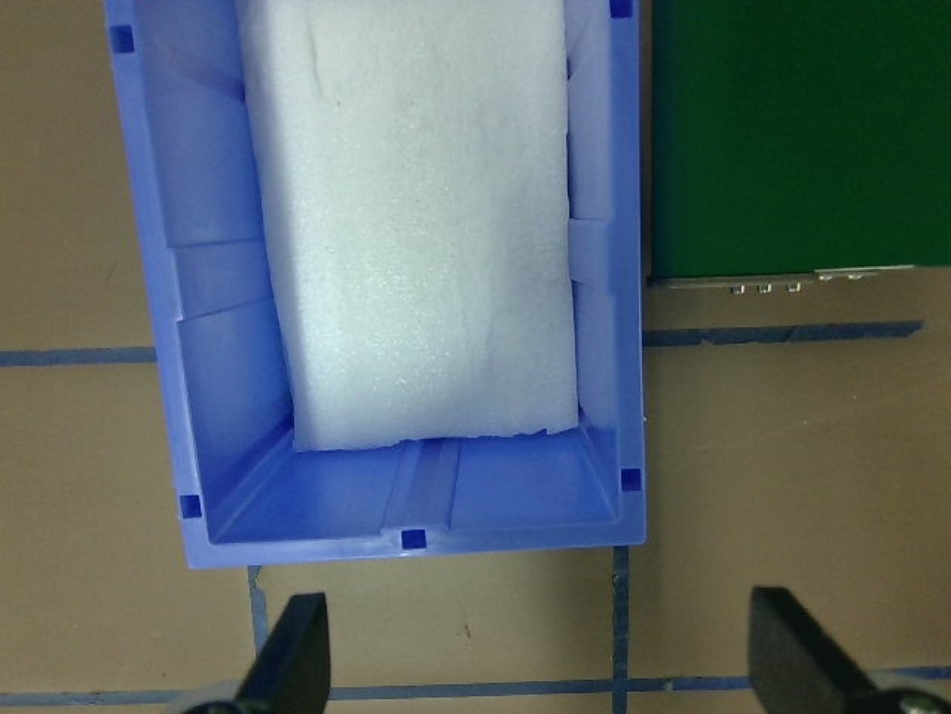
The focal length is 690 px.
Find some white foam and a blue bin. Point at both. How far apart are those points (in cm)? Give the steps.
White foam: at (410, 118), depth ≈ 37.2 cm
Blue bin: at (259, 502), depth ≈ 35.0 cm
Difference across the image ≈ 21.5 cm
Depth difference = 37.2 - 35.0 = 2.2 cm
Straight-line distance = √(difference across the image² + depth difference²) = √(21.5² + 2.2²) = 21.6 cm
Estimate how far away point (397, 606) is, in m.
0.47
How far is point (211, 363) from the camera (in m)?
0.33
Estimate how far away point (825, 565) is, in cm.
46.2
